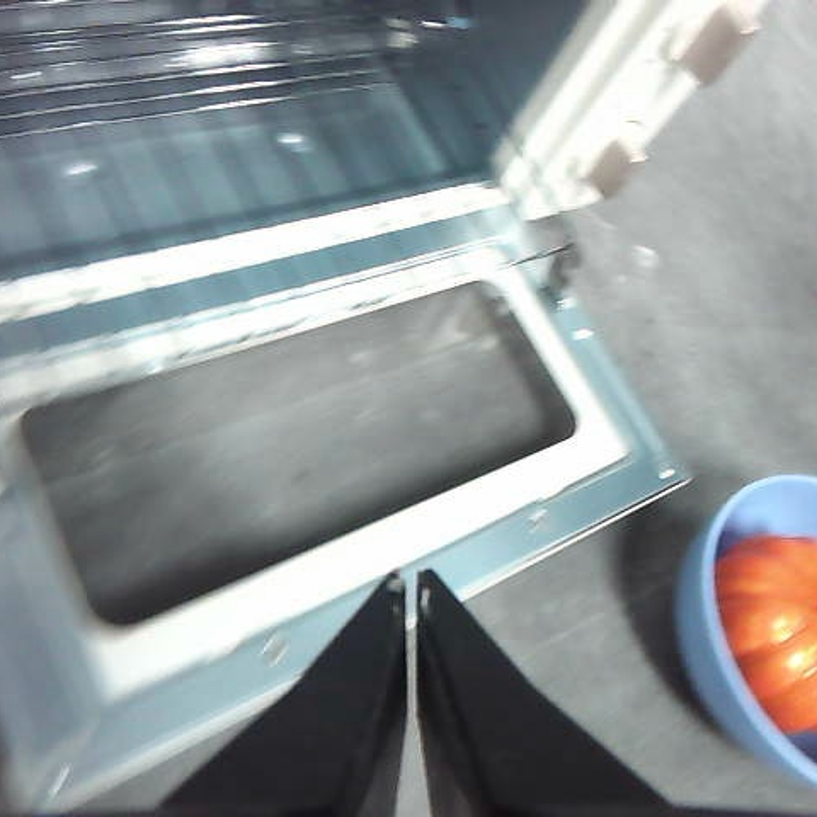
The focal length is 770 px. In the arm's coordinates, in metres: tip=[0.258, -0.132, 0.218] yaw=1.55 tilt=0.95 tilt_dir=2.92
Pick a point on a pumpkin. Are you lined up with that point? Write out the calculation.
Pumpkin: pixel (805, 634)
Going straight down, the gripper lands at: (270, 771)
Offset right in the picture ≈ 0.206 m
Offset up in the picture ≈ 0.051 m
Picture right, in the arm's axes = (cos(yaw), sin(yaw)) = (cos(1.55), sin(1.55)) = (0.021, 1.000)
Picture up, in the arm's axes = (-sin(yaw), cos(yaw)) = (-1.000, 0.021)
Move = offset right × picture right + offset up × picture up = 0.206 × (0.021, 1.000) + 0.051 × (-1.000, 0.021) = (-0.047, 0.207) m
Target = tip + move = (0.258, -0.132) + (-0.047, 0.207) = (0.211, 0.075) m
Length of the move = √((-0.047)² + 0.207²) = 0.212 m
Lined up (within 0.02 m)? 0.212 ≥ 0.02, so no
